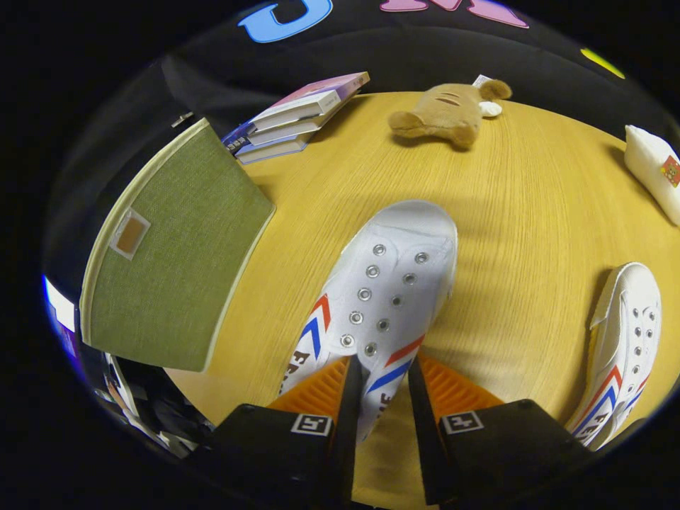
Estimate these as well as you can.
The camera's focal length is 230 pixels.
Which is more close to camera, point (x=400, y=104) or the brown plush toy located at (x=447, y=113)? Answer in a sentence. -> When point (x=400, y=104) and the brown plush toy located at (x=447, y=113) are compared by distance to the camera, the closer is the brown plush toy located at (x=447, y=113).
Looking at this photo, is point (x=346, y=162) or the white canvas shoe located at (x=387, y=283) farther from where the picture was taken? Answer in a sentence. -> Comparing how far point (x=346, y=162) and the white canvas shoe located at (x=387, y=283) are from the camera, the farther is point (x=346, y=162).
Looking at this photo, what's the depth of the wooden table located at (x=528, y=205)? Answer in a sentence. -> The estimated depth of the wooden table located at (x=528, y=205) from the camera is 180 millimeters.
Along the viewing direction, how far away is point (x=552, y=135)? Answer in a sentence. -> The camera sees point (x=552, y=135) at a depth of 214 millimeters.
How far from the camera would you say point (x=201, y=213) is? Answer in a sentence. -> From the viewpoint of this photo, point (x=201, y=213) is 217 millimeters away.
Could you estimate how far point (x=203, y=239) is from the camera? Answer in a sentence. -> Seen from the camera, point (x=203, y=239) lies at a depth of 228 millimeters.
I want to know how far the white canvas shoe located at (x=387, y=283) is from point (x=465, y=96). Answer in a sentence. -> The actual distance between the white canvas shoe located at (x=387, y=283) and point (x=465, y=96) is close to 359 millimeters.
